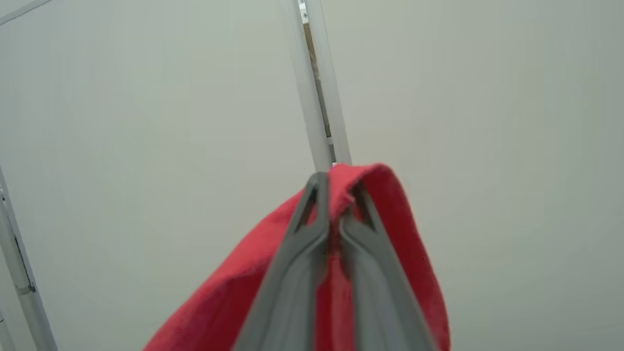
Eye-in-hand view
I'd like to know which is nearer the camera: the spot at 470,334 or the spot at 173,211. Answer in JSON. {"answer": "spot at 470,334"}
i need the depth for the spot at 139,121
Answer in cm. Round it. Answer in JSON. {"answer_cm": 61}
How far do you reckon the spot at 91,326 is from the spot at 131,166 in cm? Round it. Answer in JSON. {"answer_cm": 36}
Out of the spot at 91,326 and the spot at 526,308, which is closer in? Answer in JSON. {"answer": "spot at 526,308"}
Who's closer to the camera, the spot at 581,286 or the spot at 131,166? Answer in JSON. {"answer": "spot at 581,286"}
